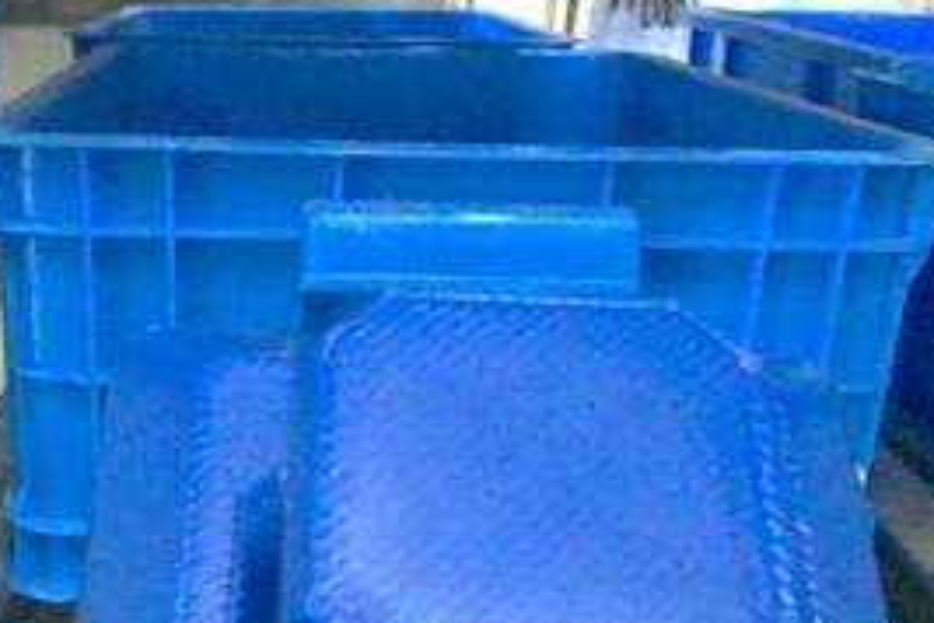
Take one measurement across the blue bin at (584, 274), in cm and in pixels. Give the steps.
Real size ≈ 29.3 cm
Edge pixels: (9, 329), (929, 242)
Apparent size = √((929 - 9)² + (329 - 242)²) = 924 px
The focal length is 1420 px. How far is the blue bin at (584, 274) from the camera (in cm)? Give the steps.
Distance from the camera = focal length × real size / apparent size = 1420 × 29.3 / 924 = 45.0 cm
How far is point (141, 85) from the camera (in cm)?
80.7
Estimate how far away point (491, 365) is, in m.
0.069
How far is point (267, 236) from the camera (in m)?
0.430
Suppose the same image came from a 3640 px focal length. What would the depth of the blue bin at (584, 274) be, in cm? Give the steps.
Distance from the camera = focal length × real size / apparent size = 3640 × 29.3 / 924 = 115.4 cm
